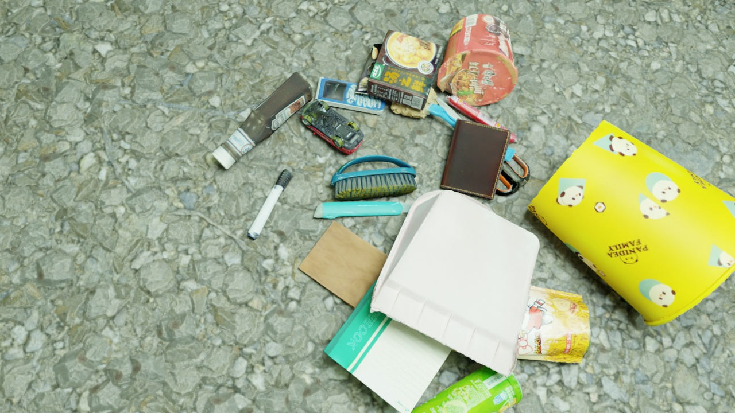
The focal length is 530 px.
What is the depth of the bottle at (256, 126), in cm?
87.6
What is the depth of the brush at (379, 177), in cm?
87.7
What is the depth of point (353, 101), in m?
0.929
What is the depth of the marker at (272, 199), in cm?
86.1
